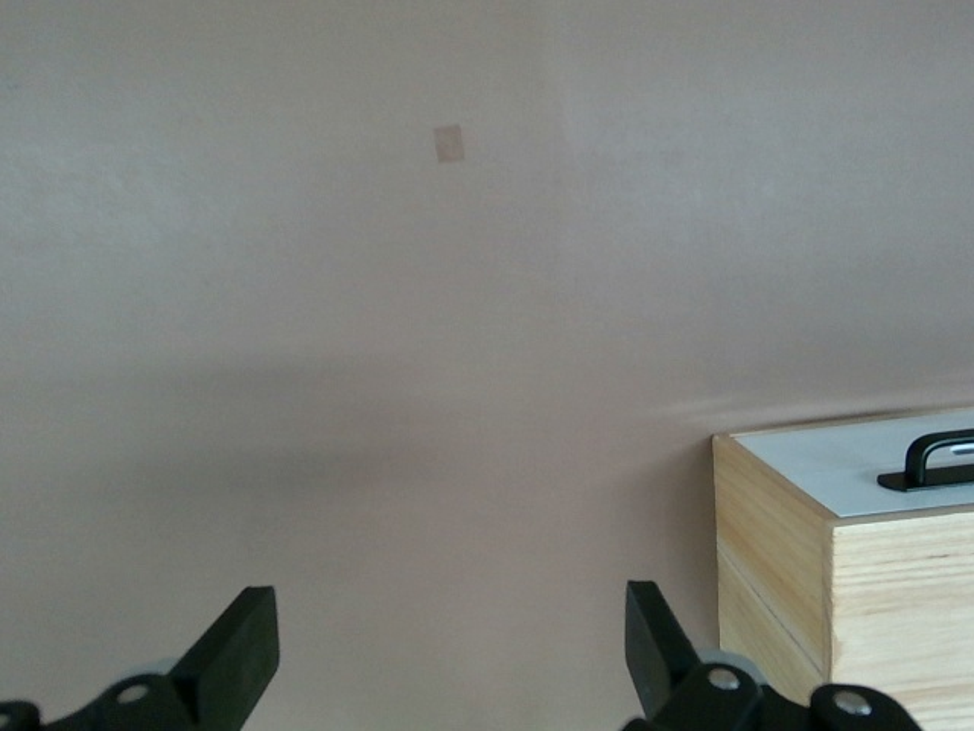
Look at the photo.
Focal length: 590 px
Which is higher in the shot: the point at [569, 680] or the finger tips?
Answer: the finger tips
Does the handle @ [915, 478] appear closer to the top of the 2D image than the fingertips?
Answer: yes
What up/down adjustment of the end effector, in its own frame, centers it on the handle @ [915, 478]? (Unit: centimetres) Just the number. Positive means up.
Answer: -3.6
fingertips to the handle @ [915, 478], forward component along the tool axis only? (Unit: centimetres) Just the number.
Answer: 24.9
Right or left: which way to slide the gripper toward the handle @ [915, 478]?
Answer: right
